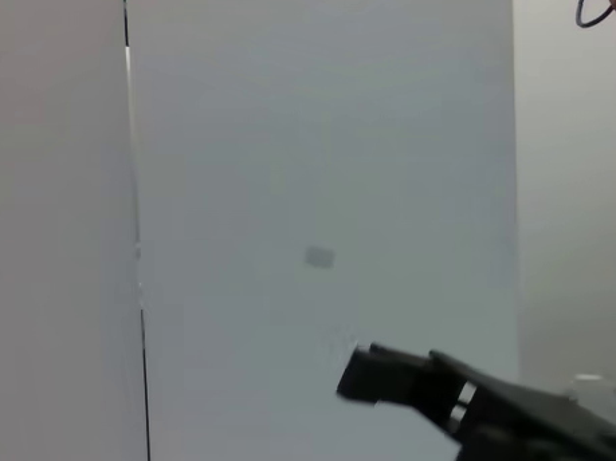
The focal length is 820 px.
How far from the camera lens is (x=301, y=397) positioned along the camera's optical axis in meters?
0.868

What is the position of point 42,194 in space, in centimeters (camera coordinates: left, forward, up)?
(23.4, 71.2, 3.1)

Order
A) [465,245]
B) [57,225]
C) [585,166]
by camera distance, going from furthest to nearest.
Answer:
[585,166], [465,245], [57,225]

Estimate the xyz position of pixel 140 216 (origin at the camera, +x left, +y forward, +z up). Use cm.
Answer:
(18.6, 89.8, 1.6)

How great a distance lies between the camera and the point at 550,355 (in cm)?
180.3

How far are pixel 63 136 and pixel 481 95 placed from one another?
1.336 feet

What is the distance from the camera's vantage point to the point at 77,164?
77.6 cm

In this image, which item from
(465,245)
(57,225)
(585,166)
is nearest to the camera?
(57,225)

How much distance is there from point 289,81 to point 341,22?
79 mm

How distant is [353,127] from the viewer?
85.4 centimetres

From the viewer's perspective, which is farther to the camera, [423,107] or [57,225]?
[423,107]

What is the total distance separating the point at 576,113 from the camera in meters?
1.707

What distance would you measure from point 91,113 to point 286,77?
20.5 centimetres

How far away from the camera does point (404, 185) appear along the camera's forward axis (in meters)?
0.846

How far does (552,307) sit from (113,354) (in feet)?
3.933

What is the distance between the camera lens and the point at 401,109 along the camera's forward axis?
844 millimetres

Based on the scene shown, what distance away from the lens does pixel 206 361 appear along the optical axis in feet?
2.913

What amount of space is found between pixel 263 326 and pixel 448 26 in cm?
36.1

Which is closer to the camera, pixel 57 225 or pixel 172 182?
pixel 57 225

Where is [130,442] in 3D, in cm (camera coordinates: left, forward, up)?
(18.8, 85.3, -22.6)

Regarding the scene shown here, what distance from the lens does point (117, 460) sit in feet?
2.685

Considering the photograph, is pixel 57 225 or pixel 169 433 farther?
pixel 169 433

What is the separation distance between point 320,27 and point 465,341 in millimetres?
355
